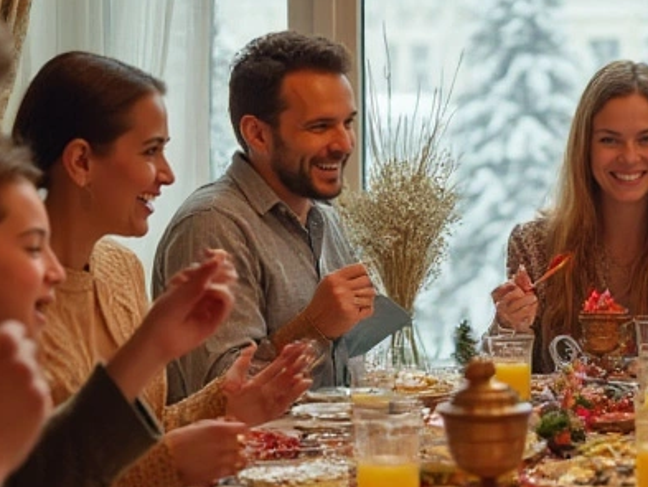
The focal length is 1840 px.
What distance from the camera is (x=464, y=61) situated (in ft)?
17.8

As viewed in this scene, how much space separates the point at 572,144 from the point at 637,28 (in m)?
0.71

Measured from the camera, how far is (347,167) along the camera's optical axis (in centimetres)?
534

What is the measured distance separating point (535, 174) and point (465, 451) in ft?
11.2

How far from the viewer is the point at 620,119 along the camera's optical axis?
4670 millimetres

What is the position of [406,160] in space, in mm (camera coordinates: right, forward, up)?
(215, 4773, 213)

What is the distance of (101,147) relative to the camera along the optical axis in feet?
11.3

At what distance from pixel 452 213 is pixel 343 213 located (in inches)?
11.1

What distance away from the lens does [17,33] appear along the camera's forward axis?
5105 mm

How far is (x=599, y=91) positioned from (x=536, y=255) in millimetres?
455

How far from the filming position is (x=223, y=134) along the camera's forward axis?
5.48m

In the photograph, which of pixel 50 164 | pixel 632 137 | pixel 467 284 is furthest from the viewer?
pixel 467 284

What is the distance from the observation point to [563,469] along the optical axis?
8.70 ft

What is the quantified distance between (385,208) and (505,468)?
91.1 inches

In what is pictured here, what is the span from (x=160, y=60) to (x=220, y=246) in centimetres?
119

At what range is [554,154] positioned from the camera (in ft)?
17.8

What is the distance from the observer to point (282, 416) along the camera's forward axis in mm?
3521

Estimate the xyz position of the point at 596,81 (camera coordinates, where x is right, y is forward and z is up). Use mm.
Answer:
(712, 4784, 424)

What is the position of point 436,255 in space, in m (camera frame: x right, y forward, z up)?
(0.28, 4.52, -0.03)

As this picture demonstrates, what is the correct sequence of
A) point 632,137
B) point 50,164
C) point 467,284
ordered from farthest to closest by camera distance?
point 467,284 → point 632,137 → point 50,164

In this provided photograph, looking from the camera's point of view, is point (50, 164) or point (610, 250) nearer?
point (50, 164)

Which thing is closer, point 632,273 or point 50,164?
point 50,164
